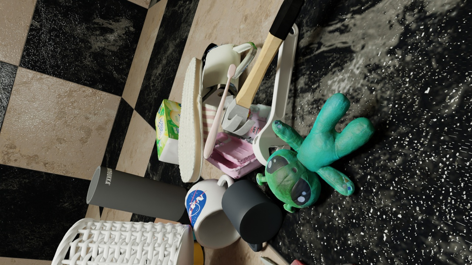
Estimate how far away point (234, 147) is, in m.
0.631
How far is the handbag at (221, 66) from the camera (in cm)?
74.9
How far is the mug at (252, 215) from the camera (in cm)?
53.7
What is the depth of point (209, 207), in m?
0.567
